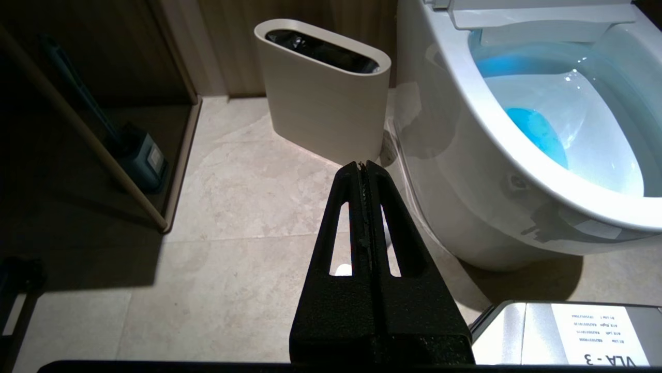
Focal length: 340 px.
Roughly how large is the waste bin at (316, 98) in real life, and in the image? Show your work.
Real size ≈ 31.0 cm
Edge pixels: (310, 150), (324, 29)
Apparent size = √((324 − 310)² + (150 − 29)²) = 122 px
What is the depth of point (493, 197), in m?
0.50
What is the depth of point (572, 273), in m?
0.75
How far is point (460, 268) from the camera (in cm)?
75.8
